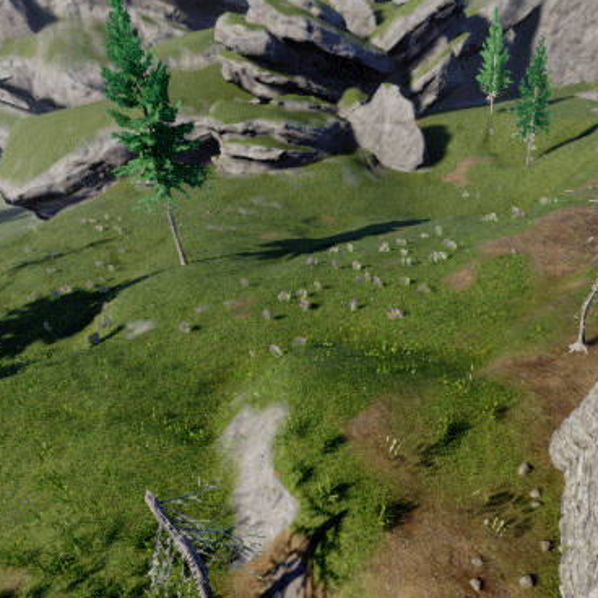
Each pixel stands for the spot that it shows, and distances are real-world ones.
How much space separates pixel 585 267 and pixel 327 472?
16.4m

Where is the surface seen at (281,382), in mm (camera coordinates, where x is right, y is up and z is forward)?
(-551, -2999, 17957)

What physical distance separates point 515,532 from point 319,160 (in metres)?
51.3

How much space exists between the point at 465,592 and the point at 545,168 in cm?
4882

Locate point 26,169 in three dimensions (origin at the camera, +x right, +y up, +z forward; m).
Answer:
(-29.94, 13.75, 61.98)

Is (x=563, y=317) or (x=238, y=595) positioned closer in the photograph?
(x=238, y=595)

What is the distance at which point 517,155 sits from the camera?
56.5 meters

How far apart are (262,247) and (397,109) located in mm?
28704

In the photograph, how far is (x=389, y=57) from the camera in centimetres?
6457

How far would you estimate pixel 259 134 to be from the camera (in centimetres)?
5707

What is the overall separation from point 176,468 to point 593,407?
1264 centimetres

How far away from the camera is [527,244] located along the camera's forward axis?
26216 mm

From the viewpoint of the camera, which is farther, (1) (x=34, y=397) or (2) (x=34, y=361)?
(2) (x=34, y=361)

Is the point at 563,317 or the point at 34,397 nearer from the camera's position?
the point at 563,317

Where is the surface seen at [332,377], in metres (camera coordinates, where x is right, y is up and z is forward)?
(1.17, -2.74, 17.37)

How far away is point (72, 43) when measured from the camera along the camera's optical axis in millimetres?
73063

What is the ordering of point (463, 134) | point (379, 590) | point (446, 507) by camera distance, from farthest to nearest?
point (463, 134) > point (446, 507) > point (379, 590)

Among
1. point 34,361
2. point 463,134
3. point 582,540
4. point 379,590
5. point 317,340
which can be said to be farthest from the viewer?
point 463,134

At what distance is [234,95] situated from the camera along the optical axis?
2497 inches

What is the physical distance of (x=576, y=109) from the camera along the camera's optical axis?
61.3 meters

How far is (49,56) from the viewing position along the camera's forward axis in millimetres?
72374

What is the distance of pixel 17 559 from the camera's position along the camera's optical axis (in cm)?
1497

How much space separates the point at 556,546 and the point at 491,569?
1.67 metres
